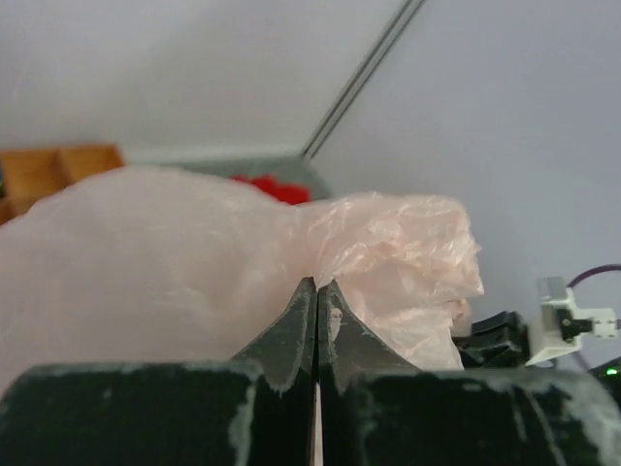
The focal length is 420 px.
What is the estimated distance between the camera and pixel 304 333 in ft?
0.307

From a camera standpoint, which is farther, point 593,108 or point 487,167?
point 487,167

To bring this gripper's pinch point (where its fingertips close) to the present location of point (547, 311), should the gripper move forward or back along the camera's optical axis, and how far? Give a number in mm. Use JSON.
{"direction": "forward", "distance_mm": 210}

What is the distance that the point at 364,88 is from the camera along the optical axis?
93.4cm

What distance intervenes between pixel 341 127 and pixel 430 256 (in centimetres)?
87.1

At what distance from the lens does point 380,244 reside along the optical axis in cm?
16.0

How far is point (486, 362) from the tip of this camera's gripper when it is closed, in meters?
0.306

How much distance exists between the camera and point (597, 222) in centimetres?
66.1

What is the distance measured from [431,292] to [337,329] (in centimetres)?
8.2

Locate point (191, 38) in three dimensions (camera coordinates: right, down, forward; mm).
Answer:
(-182, -299, 647)

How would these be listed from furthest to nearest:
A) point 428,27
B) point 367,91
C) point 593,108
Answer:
point 367,91
point 428,27
point 593,108

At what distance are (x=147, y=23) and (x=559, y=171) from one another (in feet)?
2.237

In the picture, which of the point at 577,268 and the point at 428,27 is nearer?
the point at 577,268

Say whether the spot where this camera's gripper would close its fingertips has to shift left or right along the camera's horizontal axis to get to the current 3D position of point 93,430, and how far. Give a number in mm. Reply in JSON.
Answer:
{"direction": "left", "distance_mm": 19}

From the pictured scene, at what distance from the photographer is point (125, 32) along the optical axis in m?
0.585

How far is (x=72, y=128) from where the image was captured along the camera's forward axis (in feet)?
2.181

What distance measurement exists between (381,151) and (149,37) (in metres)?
0.514

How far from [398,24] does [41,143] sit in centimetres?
68.3

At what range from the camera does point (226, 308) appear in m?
0.162

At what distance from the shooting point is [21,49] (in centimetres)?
53.3

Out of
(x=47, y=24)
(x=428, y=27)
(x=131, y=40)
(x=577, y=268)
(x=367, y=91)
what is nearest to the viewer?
(x=47, y=24)

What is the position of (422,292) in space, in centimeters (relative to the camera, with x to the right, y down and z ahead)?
(4.4, 2.4, 16.4)

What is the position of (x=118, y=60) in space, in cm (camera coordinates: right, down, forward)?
(-27.8, -25.0, 61.4)

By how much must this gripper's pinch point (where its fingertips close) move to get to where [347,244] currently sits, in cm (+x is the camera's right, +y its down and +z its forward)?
(1.1, -1.5, 0.7)

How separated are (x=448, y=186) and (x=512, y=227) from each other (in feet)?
0.481

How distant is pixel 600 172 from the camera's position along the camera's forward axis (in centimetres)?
64.8
